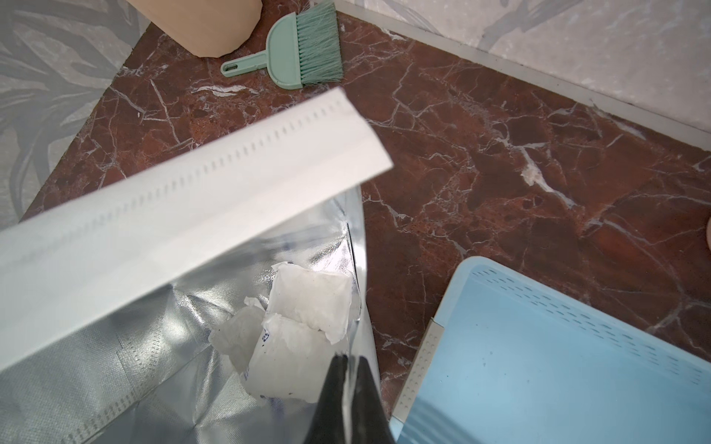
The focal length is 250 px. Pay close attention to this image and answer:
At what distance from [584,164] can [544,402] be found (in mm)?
248

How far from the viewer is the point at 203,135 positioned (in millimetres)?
394

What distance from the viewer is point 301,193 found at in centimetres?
6.2

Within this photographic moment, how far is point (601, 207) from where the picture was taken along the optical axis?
27.9 cm

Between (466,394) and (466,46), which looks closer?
(466,394)

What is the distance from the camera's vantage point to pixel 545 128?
0.30 metres

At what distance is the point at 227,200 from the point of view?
0.07m

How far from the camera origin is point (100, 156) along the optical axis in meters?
0.43

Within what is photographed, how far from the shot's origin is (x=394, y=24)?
1.221 ft

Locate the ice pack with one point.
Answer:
(303,307)

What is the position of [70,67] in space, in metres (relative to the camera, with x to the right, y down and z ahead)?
(-0.499, -0.264, 0.450)

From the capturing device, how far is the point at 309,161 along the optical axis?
0.07m

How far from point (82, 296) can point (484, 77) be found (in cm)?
41.2

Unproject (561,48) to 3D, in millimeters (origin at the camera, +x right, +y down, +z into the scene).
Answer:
(258, -198, 301)

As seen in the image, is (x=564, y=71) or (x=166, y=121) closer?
(x=564, y=71)

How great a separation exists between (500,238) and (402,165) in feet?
0.47

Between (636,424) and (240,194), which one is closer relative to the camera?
(240,194)

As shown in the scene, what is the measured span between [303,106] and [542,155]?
1.106ft
